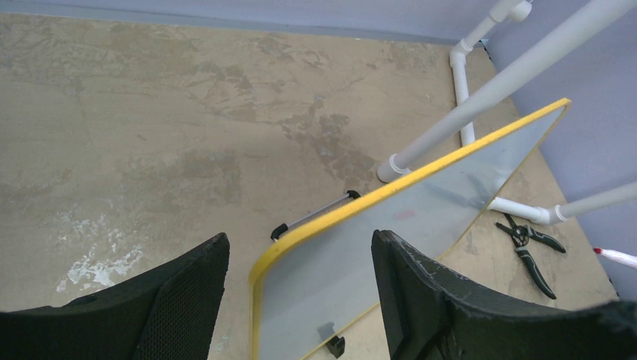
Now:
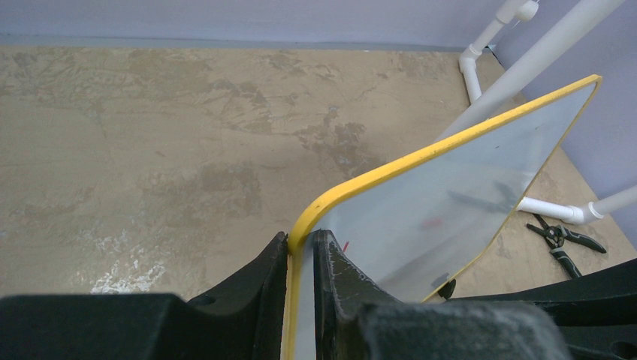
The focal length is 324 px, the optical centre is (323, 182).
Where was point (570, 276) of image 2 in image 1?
[529, 273]
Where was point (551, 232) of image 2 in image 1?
[518, 231]
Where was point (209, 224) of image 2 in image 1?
[188, 211]
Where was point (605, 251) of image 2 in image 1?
[565, 251]
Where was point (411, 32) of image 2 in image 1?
[404, 22]
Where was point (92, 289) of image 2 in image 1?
[68, 271]
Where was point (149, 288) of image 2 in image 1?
[126, 272]
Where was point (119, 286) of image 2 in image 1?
[96, 269]
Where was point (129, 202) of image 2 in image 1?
[108, 186]
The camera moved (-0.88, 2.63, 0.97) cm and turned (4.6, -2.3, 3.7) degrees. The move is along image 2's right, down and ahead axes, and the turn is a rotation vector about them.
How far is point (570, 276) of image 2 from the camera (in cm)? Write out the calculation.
Match in image 1: (529, 273)
Lens distortion: small
With the camera's turn undone = (529, 273) rotated by (-4.6, 2.3, -3.7) degrees = (560, 290)
Shift in y = 290 - 276 = 14 px
Pixels from centre = 290 - 182 = 108 px
Depth = (focal length × move down - pixels from centre × move ahead) / shift = (324 × 2.63 - 108 × 0.97) / 14 = (852.12 - 104.76) / 14 = 747.36 / 14 = 53.4 cm
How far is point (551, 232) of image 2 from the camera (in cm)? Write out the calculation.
Match in image 1: (518, 231)
Lens distortion: small
With the camera's turn undone = (518, 231) rotated by (-4.6, 2.3, -3.7) degrees = (543, 246)
Shift in y = 246 - 232 = 14 px
Pixels from centre = 246 - 182 = 64 px
Depth = (focal length × move down - pixels from centre × move ahead) / shift = (324 × 2.63 - 64 × 0.97) / 14 = (852.12 - 62.08) / 14 = 790.04 / 14 = 56.4 cm
